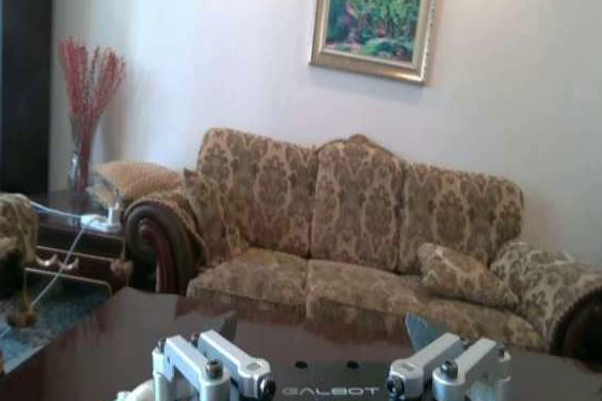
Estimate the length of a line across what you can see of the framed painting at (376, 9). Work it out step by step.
True span ≈ 76.4 cm
Edge pixels: (317, 2), (433, 16)
Span in the image = √((433 − 317)² + (16 − 2)²) = 117 px
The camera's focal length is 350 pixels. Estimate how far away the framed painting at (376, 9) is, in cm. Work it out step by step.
Distance from the camera = focal length × true span / span in the image = 350 × 76.4 / 117 = 228.5 cm
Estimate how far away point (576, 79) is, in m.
2.308
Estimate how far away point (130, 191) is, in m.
1.850
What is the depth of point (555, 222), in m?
2.375
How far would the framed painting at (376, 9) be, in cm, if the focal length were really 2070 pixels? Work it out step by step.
Distance from the camera = focal length × true span / span in the image = 2070 × 76.4 / 117 = 1351.7 cm
